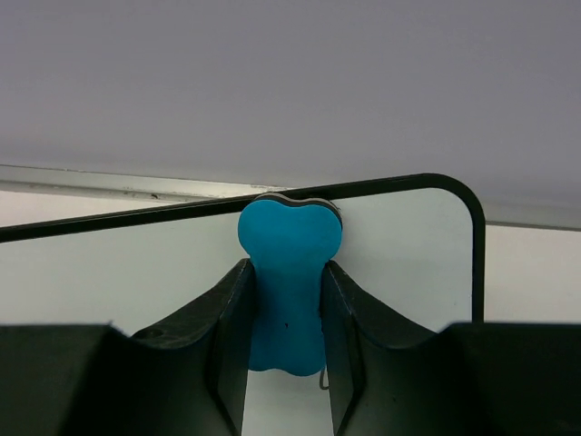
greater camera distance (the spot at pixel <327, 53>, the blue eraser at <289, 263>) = spot at pixel <327, 53>
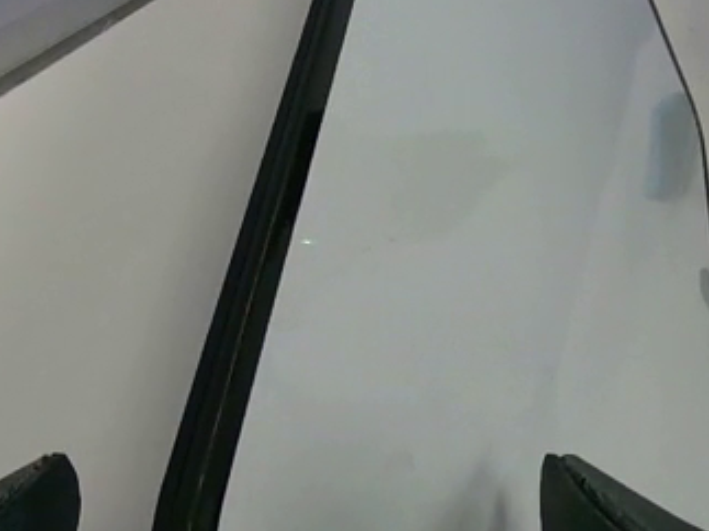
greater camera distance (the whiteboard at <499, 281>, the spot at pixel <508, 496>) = whiteboard at <499, 281>
